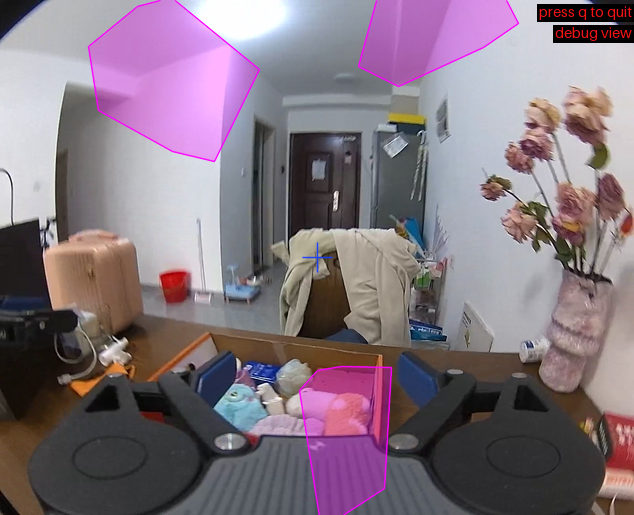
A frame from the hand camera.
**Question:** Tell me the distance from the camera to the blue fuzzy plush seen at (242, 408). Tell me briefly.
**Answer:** 0.37 metres or so.

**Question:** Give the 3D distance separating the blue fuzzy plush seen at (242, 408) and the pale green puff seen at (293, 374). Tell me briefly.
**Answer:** It comes to 0.11 metres.

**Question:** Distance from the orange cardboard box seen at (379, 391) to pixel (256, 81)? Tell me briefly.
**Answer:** Approximately 3.85 metres.

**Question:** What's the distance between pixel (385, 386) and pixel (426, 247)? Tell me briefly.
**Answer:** Just about 2.37 metres.

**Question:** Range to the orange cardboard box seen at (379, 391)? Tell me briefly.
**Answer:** Close to 0.38 metres.

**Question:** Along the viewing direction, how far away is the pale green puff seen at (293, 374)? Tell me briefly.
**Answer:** I'd say 0.45 metres.

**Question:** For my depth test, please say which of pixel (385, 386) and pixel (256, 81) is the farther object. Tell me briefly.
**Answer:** Looks like pixel (256, 81).

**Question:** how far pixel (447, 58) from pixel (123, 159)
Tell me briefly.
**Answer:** Around 3.48 metres, point to point.

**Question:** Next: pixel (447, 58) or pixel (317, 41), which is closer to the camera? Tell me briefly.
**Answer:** The closer one is pixel (447, 58).

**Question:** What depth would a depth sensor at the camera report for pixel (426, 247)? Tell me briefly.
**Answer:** About 2.64 metres from the camera.

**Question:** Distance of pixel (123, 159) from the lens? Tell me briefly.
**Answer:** Around 2.69 metres.

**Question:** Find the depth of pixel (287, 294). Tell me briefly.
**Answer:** About 1.15 metres.

